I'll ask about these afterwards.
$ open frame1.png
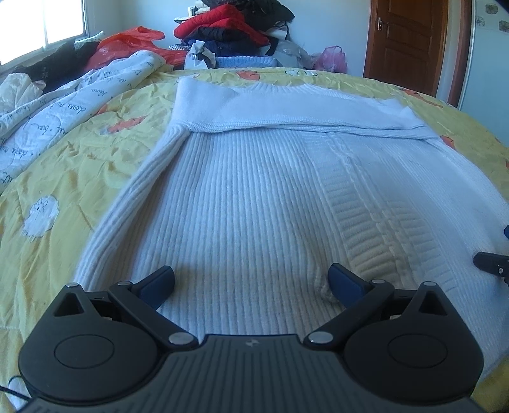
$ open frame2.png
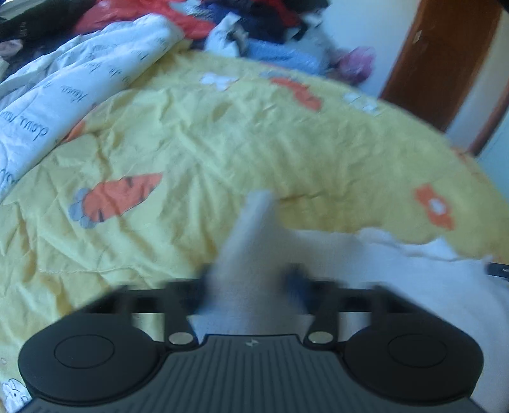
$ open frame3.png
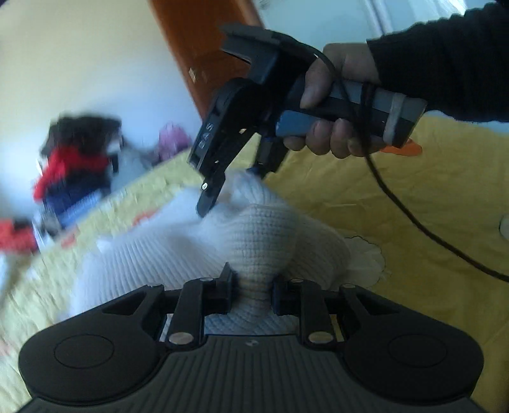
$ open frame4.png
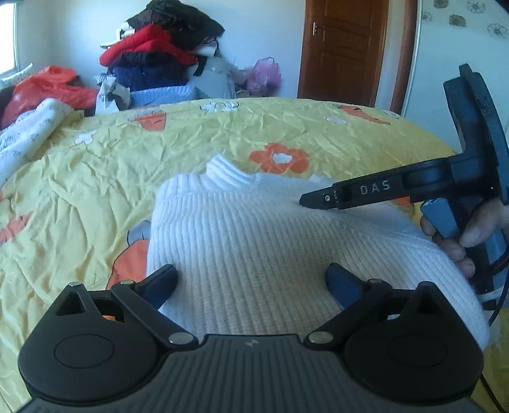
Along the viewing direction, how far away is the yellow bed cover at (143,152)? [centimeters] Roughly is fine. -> Its depth is about 36 centimetres.
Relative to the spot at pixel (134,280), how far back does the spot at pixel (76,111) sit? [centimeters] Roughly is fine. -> The gap is 36 centimetres.
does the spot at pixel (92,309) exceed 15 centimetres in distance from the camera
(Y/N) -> N
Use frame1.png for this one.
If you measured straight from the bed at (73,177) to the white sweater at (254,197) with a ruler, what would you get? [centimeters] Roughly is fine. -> I'd say 23 centimetres.
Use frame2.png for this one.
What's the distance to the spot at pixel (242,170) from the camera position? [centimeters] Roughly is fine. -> 24 centimetres or so.
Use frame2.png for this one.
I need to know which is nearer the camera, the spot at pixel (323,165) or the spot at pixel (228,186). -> The closer one is the spot at pixel (228,186).
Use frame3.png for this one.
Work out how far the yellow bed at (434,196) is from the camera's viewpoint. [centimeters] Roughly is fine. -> The camera is 22 centimetres from the yellow bed at (434,196).
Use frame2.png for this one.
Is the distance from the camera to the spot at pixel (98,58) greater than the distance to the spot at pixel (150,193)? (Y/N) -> Y
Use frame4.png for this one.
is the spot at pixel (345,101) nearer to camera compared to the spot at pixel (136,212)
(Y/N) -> N
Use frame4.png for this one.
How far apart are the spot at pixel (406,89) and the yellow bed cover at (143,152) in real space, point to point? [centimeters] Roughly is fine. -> Just about 146 centimetres.
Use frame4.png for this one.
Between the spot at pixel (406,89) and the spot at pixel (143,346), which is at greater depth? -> The spot at pixel (406,89) is further.
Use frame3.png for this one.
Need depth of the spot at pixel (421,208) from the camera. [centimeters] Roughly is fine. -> Its depth is about 21 centimetres.
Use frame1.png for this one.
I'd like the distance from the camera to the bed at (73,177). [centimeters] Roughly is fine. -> Its depth is about 23 centimetres.
